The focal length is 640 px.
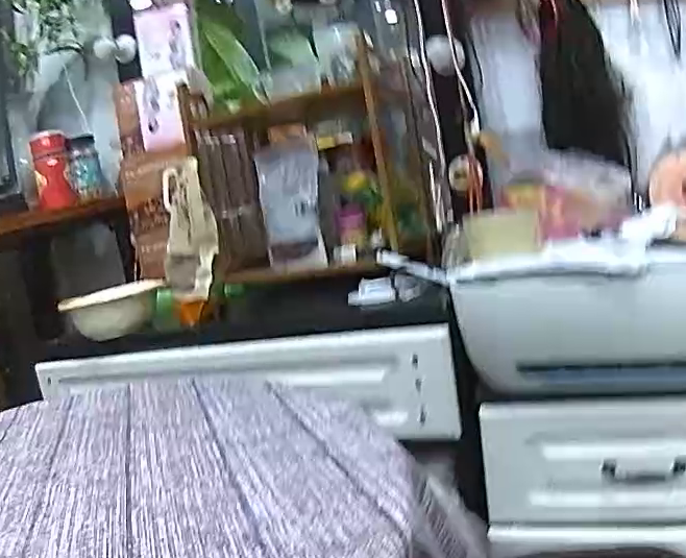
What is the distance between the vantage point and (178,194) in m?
0.984

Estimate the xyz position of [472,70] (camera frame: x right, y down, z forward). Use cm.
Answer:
(22.3, -37.9, 109.3)

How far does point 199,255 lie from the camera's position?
39.18 inches

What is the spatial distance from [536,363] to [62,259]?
133.6 centimetres

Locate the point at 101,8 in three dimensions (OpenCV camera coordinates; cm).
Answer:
(-58.8, -68.2, 140.4)

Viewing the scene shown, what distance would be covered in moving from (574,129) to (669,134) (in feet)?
0.610

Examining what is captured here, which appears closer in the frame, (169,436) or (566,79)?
(169,436)

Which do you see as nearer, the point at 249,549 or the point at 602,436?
the point at 249,549

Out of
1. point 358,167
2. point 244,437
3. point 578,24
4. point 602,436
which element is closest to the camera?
point 244,437

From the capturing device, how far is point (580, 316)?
0.704 m

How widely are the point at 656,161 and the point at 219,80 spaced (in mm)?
775

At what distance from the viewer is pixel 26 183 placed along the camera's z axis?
129.1cm

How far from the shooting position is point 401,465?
0.437 m

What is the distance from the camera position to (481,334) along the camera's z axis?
30.36 inches

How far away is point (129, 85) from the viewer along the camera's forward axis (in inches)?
49.78

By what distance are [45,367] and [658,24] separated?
1.273 metres

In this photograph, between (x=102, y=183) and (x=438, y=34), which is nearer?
(x=438, y=34)

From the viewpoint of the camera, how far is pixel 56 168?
1255 millimetres

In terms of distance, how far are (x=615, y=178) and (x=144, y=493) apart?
2.549 feet

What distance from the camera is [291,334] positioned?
904 mm

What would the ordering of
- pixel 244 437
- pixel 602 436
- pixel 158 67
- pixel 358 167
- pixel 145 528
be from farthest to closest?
pixel 158 67 → pixel 358 167 → pixel 602 436 → pixel 244 437 → pixel 145 528

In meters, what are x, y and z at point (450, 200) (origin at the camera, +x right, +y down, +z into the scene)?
(0.189, -0.141, 1.127)

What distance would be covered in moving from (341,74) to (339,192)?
224 mm
